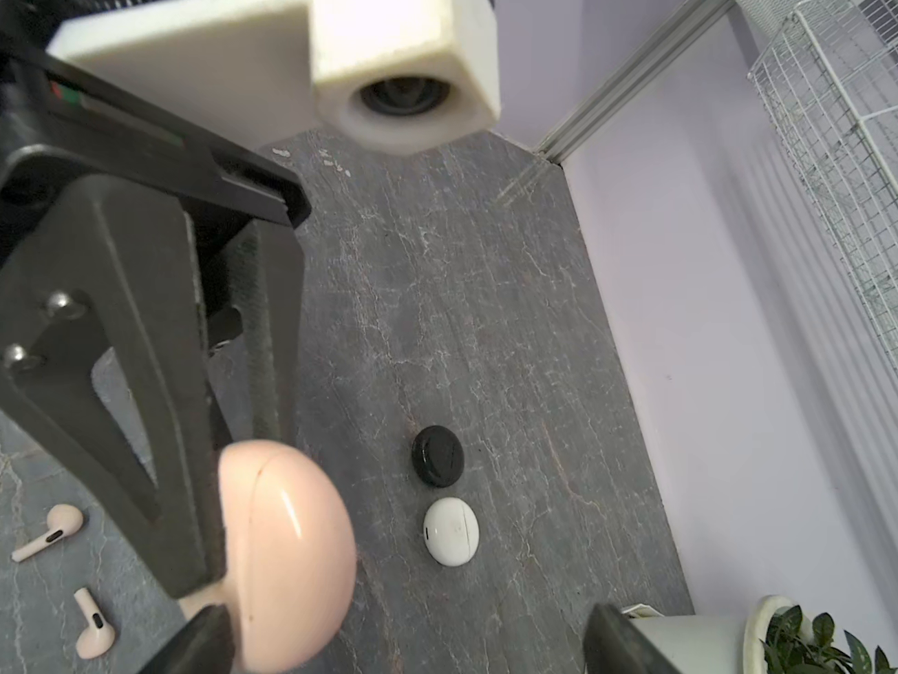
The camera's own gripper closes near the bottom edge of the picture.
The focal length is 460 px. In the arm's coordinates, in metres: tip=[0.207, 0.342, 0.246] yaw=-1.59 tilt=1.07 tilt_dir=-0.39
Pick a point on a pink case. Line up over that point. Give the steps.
Pink case: pixel (290, 555)
Going straight down, the gripper lands at: (185, 634)
Error right in the picture ≈ -0.024 m (measured in the arm's xy plane; from this camera angle, the point appears right of the landing spot)
Error up in the picture ≈ 0.014 m
Picture right, in the arm's axes = (cos(yaw), sin(yaw)) = (cos(-1.59), sin(-1.59)) = (-0.019, -1.000)
Picture up, in the arm's axes = (-sin(yaw), cos(yaw)) = (1.000, -0.019)
Move = error right · picture right + error up · picture up = -0.024 · (-0.019, -1.000) + 0.014 · (1.000, -0.019) = (0.014, 0.024) m
New position = tip + move = (0.207, 0.342) + (0.014, 0.024) = (0.221, 0.366) m
Distance to move = √(0.014² + 0.024²) = 0.028 m
Lined up already (within 0.02 m)? 0.028 ≥ 0.02, so no
